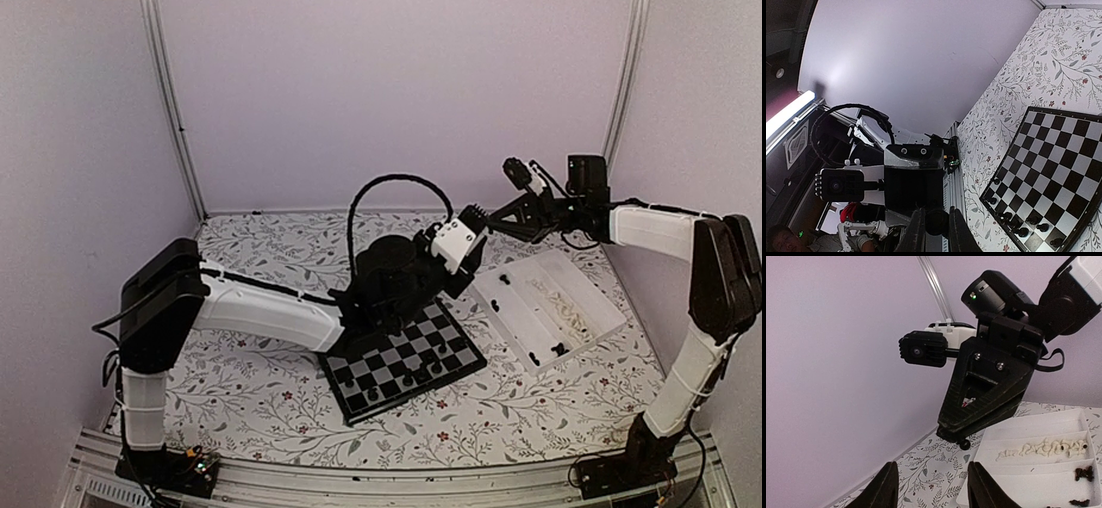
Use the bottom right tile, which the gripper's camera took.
Would the black ball near (963, 443) remain out ahead of the end effector after it moves 1 cm forward?
=> yes
By how much, and which way, is the black ball near (963, 443) off to the side of the gripper? Tell me briefly.
=> 2.1 cm right, more or less.
